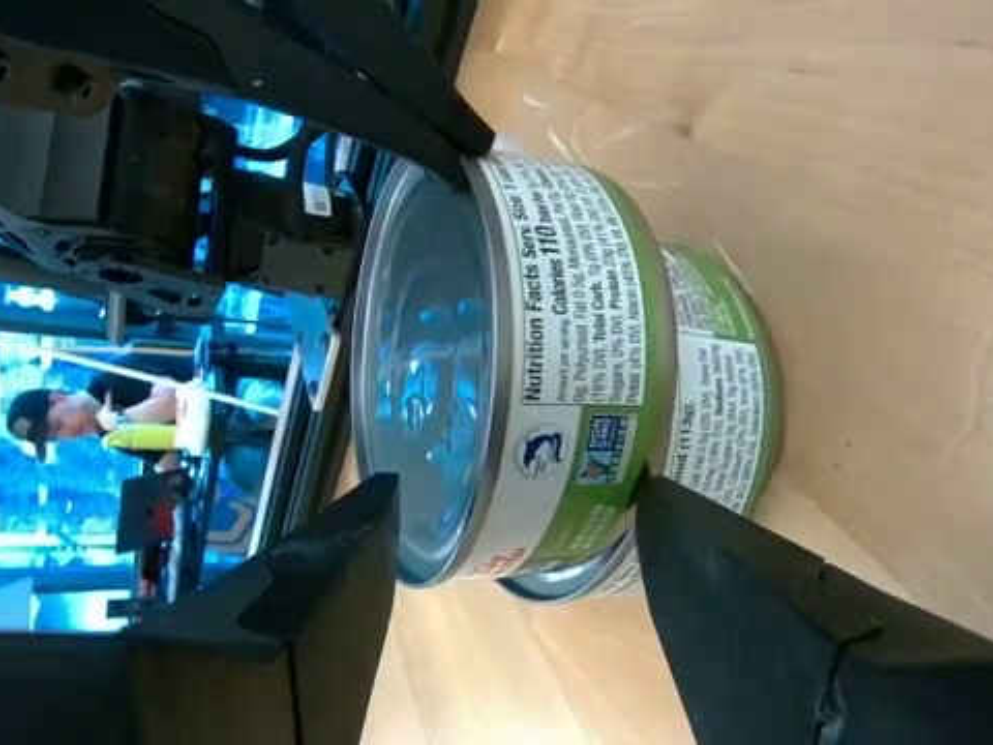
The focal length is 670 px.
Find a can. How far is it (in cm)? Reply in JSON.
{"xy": [514, 352], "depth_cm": 10.4}
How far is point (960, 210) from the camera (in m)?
0.109
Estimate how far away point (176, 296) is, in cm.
33.2
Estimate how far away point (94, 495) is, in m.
3.003
